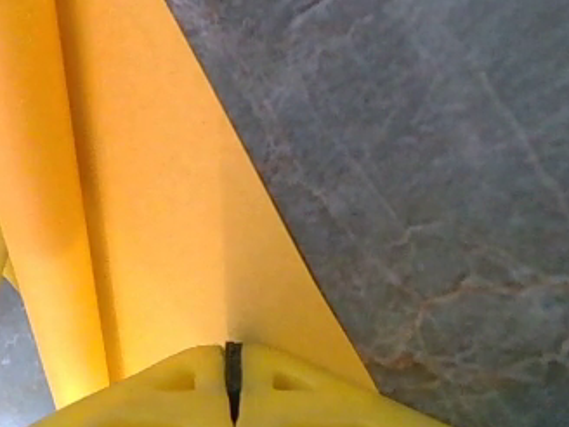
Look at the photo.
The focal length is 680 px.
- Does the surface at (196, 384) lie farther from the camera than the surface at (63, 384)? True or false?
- false
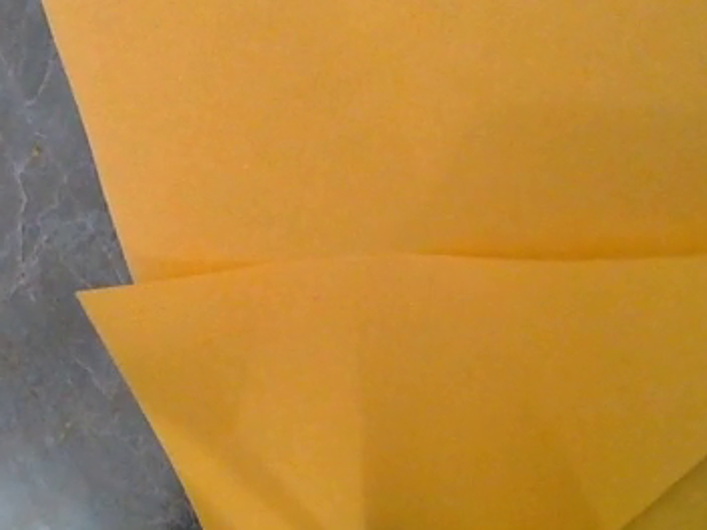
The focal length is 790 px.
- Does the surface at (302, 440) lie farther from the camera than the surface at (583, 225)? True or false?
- true
